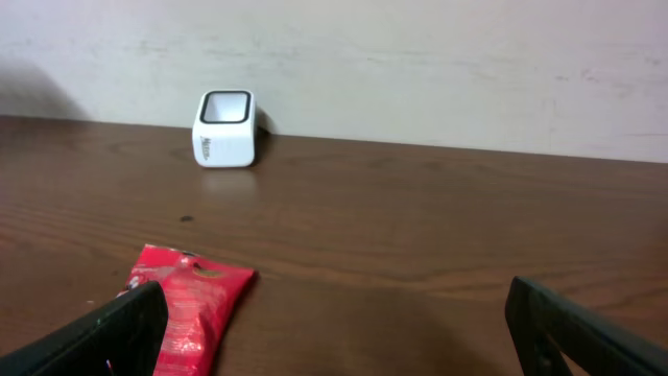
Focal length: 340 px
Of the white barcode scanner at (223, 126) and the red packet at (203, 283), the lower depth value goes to the red packet.
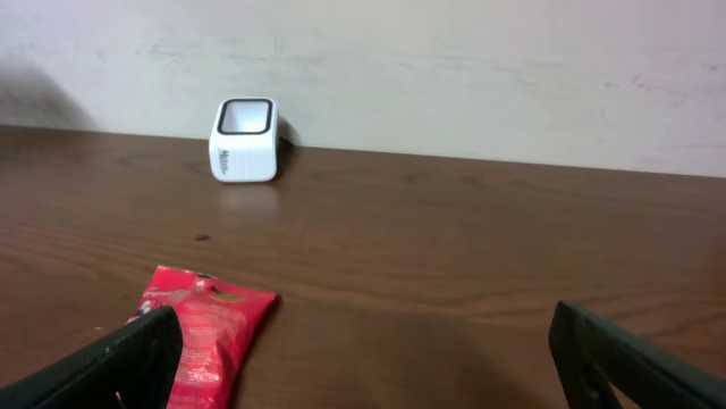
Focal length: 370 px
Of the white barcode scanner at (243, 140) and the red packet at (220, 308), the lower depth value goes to the red packet.
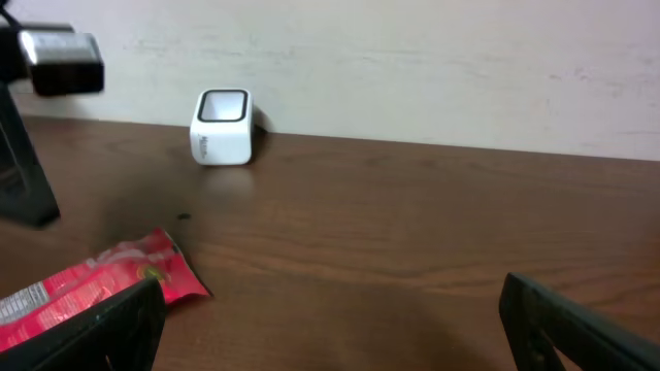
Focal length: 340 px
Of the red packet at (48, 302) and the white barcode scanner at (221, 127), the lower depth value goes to the red packet.
